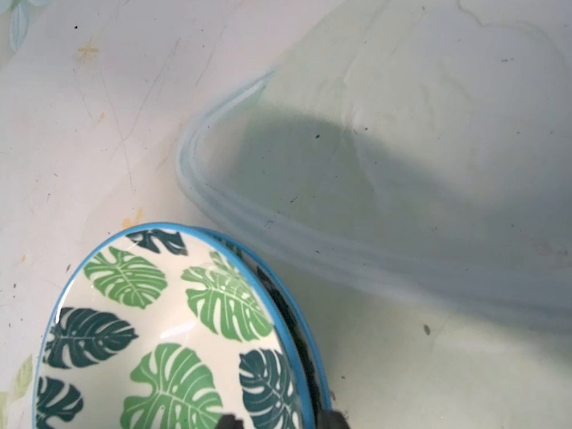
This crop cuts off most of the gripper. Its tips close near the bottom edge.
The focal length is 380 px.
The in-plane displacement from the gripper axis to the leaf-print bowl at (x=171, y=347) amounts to 4 cm left and 5 cm down.
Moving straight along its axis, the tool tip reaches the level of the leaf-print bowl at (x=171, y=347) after 7 cm.
